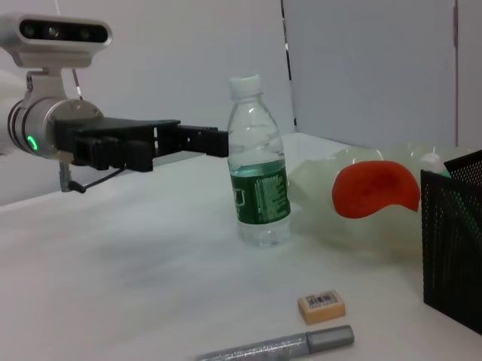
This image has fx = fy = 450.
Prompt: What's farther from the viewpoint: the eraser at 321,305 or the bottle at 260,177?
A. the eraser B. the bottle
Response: B

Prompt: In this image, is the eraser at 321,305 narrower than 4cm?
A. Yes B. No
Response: A

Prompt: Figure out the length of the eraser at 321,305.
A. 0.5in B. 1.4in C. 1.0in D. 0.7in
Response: B

